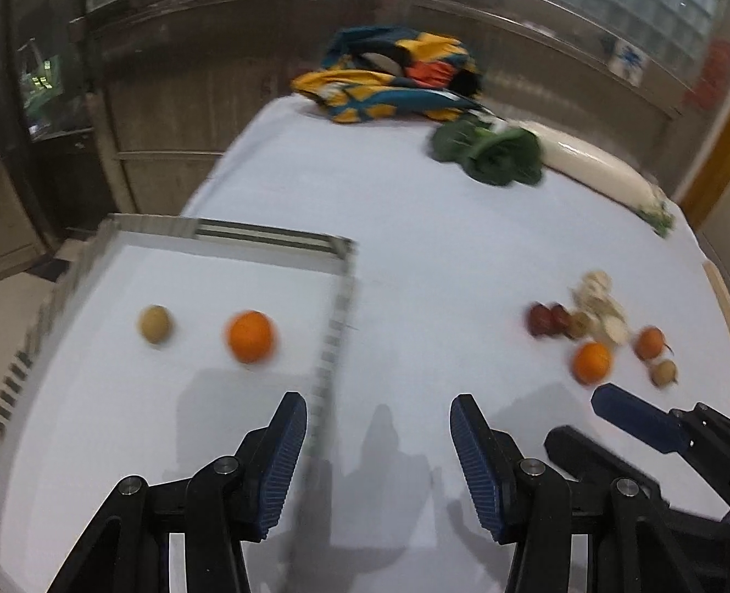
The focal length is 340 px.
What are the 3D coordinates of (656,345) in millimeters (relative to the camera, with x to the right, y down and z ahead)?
(267, 39, 223)

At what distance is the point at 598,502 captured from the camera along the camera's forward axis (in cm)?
5.8

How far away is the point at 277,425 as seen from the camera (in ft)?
0.32

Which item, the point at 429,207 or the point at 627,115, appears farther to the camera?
the point at 627,115

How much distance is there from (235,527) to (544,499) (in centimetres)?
7.1

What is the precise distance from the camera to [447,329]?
239 mm

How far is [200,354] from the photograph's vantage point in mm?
203

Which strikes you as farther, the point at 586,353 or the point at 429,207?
the point at 429,207

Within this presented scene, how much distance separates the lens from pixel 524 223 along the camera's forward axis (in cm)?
34.1

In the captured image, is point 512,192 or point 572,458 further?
point 512,192

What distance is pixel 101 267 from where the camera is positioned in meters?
0.23

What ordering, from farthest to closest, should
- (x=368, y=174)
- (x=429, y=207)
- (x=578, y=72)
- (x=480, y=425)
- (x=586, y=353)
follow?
(x=578, y=72), (x=368, y=174), (x=429, y=207), (x=586, y=353), (x=480, y=425)

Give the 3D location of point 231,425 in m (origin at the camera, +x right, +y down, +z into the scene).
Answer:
(-0.079, 0.074, 0.176)

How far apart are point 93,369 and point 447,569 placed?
26.5 centimetres

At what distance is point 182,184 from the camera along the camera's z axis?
34.94 inches

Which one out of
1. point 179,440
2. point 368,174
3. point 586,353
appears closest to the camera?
point 179,440

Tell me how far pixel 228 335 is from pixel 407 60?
53.5 centimetres

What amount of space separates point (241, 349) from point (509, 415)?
17.6cm

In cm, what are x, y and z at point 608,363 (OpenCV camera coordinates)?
(18.5, 4.8, 20.4)

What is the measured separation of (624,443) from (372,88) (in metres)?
0.51

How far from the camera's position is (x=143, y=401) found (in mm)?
176

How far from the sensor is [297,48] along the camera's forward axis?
55.6 cm

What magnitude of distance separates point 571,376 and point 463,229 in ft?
0.56
